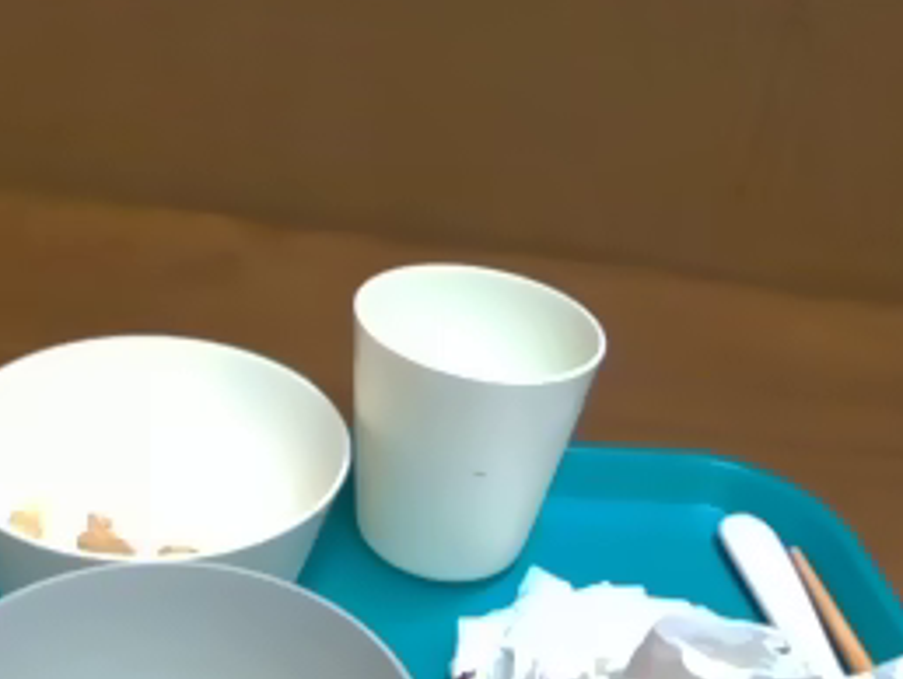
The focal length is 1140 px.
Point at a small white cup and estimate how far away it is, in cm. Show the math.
Pixel: (481, 344)
Endpoints: (479, 267), (479, 579)
Span in pixels = 579 - 267 = 312 px
True span ≈ 10.2 cm
Distance from the camera = focal length * true span / span in pixels = 1140 * 10.2 / 312 = 37.3 cm
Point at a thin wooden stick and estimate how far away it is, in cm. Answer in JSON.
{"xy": [820, 596], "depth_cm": 38.1}
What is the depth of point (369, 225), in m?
0.616
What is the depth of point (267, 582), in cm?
28.6
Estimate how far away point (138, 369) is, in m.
0.381
